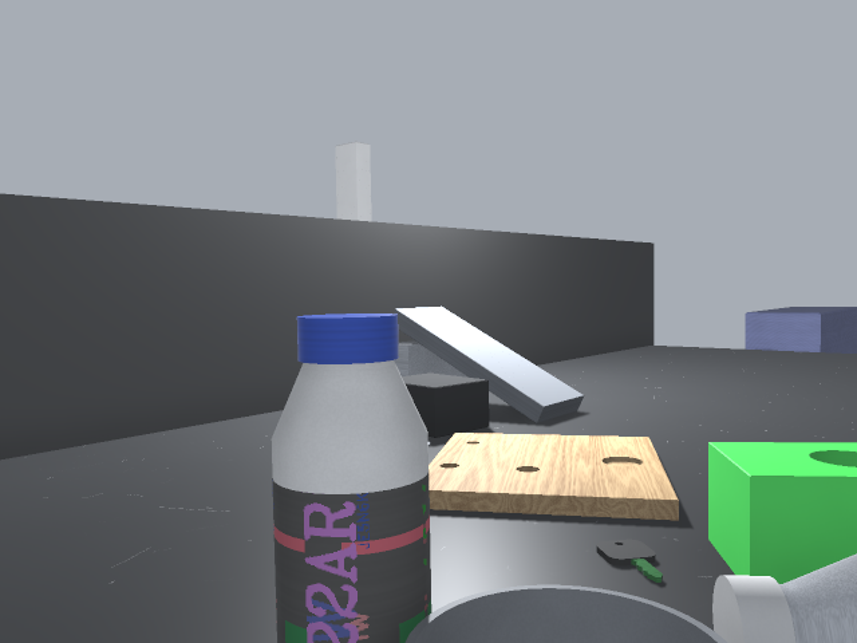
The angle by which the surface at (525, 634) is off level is 72 deg.
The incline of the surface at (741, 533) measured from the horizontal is 90 deg.
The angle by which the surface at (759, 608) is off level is 42 deg.
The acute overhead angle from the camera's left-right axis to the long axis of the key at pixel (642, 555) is 80 deg.
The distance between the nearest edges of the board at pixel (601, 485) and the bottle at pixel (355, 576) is 0.161m.
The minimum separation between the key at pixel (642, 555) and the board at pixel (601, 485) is 0.041m.
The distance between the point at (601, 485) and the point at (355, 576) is 0.243m.
